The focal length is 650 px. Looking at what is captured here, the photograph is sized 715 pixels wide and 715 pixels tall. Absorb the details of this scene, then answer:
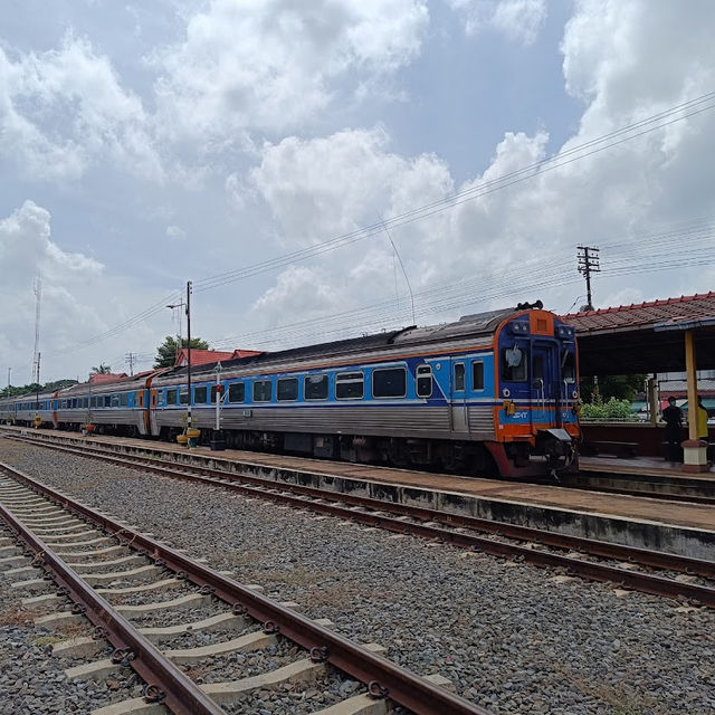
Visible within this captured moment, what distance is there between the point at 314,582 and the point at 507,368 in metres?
7.32

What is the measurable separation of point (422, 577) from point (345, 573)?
79 centimetres

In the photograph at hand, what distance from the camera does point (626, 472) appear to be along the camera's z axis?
46.2ft

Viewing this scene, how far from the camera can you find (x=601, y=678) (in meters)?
4.10

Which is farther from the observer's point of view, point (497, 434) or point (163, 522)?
point (497, 434)

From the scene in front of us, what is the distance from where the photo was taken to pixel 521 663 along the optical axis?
4.34 m

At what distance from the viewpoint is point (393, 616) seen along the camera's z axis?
531cm

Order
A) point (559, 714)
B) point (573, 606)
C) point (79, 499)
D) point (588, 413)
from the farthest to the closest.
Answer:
point (588, 413), point (79, 499), point (573, 606), point (559, 714)

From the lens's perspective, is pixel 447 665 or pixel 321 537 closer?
pixel 447 665

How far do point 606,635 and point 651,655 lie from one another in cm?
43

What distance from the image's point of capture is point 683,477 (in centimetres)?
1263

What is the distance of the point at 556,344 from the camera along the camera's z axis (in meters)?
13.6

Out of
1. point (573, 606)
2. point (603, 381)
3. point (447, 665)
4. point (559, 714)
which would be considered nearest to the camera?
point (559, 714)

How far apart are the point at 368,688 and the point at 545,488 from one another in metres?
8.35

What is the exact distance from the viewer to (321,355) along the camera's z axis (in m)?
17.7

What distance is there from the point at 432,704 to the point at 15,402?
68.2 m

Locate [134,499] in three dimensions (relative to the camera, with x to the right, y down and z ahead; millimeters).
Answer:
(-4131, 2640, 12133)

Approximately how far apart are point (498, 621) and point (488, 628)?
0.22 m

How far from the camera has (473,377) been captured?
12.8 metres

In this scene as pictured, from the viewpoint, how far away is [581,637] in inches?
191

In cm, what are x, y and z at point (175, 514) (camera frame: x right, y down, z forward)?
(-290, 251, 1047)

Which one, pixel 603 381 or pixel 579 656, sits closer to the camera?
pixel 579 656

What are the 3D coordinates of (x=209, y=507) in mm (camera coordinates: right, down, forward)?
(-2517, 2555, 11133)
